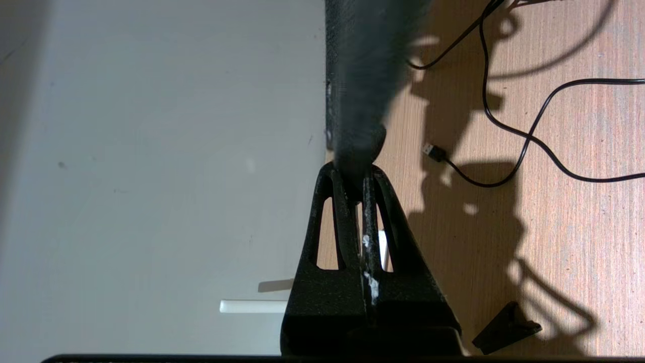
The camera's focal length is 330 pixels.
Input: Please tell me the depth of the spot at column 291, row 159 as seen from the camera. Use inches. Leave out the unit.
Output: 19.6
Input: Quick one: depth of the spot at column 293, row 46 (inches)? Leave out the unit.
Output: 19.6
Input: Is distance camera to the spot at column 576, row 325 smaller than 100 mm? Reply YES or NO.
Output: NO
